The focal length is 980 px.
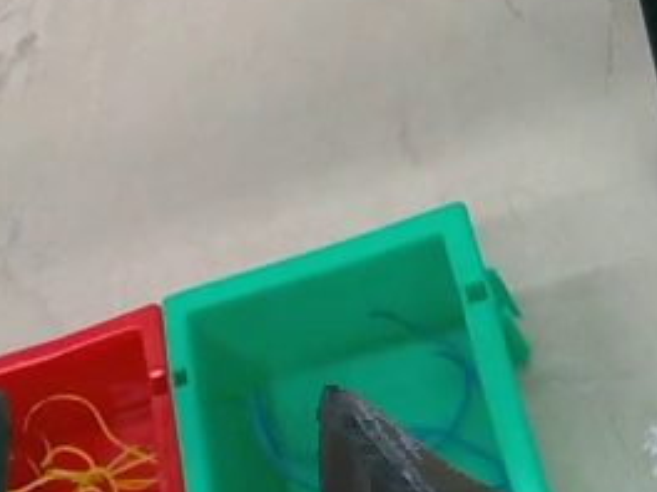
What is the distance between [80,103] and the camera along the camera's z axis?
0.544 metres

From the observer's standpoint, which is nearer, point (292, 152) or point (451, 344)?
point (451, 344)

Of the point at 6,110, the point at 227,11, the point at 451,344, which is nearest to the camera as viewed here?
the point at 451,344

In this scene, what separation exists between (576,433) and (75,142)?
0.305m

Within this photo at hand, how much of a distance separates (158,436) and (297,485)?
77mm

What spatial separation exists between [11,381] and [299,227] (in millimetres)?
150

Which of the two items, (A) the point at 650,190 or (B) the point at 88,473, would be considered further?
(B) the point at 88,473

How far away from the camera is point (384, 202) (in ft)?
1.481

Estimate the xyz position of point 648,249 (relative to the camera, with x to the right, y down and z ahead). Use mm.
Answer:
(121, 2, 402)

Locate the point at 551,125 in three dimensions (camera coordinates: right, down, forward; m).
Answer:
(0.092, -0.050, 0.437)

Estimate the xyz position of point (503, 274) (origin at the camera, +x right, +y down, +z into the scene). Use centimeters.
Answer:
(7.0, 1.2, 41.8)

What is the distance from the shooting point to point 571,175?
426 millimetres

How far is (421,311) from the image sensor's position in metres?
0.396

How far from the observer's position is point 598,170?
422mm

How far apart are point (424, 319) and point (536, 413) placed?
0.183ft

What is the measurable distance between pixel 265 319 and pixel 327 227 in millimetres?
87

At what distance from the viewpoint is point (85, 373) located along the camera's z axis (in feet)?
1.314

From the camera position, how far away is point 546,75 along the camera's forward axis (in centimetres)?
44.7

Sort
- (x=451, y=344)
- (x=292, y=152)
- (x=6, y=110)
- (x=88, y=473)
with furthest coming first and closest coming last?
(x=6, y=110) > (x=292, y=152) > (x=88, y=473) > (x=451, y=344)

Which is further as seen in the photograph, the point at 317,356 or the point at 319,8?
the point at 319,8

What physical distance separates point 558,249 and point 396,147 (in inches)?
3.52

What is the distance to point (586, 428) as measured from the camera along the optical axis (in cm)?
38.3

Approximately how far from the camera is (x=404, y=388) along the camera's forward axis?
0.411m
